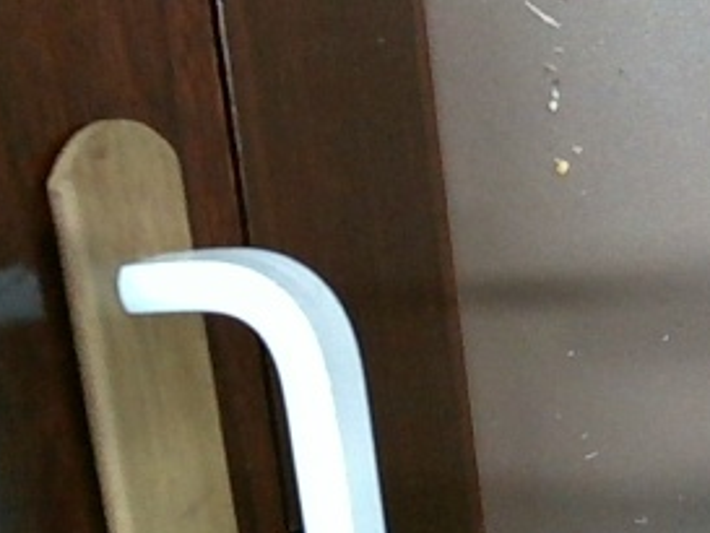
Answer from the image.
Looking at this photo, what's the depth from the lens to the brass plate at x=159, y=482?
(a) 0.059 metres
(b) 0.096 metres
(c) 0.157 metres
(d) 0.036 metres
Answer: (c) 0.157 metres
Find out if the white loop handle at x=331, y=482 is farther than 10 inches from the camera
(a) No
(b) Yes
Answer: (a) No
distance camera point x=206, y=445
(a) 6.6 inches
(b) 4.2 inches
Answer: (a) 6.6 inches
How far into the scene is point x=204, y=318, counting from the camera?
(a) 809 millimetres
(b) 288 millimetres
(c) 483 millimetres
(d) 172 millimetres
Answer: (d) 172 millimetres
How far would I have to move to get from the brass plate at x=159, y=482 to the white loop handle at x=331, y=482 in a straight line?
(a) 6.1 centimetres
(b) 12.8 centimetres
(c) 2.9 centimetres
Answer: (c) 2.9 centimetres
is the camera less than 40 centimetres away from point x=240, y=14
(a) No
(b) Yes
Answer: (b) Yes
